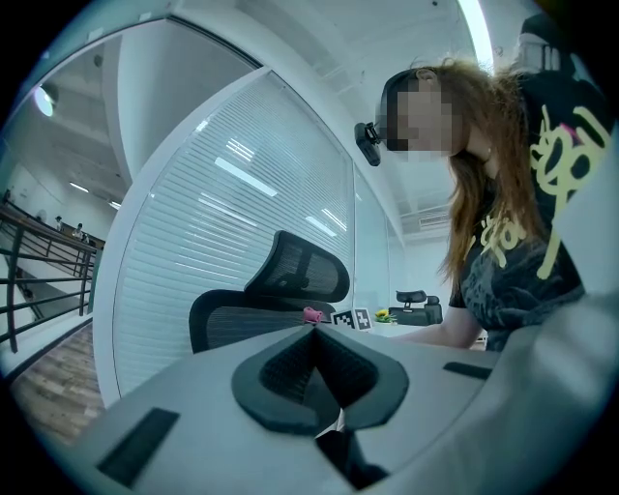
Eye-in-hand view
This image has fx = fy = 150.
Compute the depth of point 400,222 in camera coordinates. ~3.391 meters
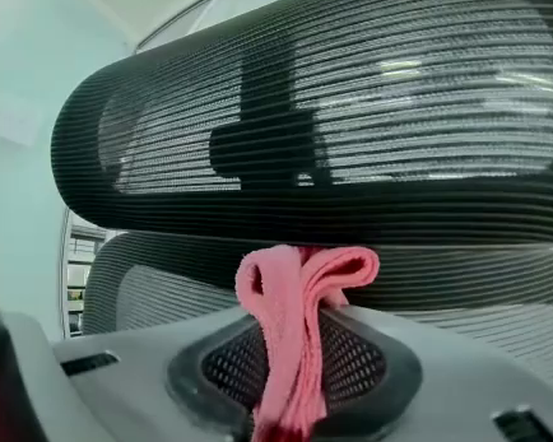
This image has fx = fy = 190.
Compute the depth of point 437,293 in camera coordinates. ~0.097 meters
